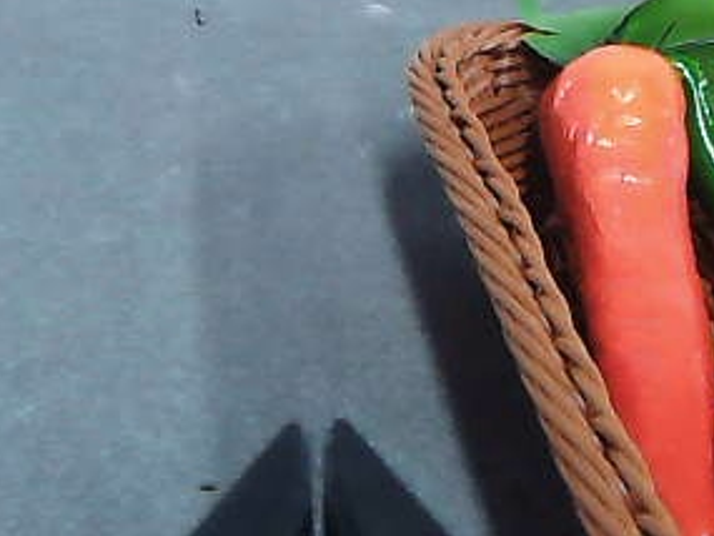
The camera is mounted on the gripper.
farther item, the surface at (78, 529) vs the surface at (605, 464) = The surface at (78, 529)
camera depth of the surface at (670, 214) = 0.29 metres
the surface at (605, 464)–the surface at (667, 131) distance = 0.13 metres
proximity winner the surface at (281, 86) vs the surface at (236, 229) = The surface at (236, 229)
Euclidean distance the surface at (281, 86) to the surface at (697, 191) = 0.17 metres
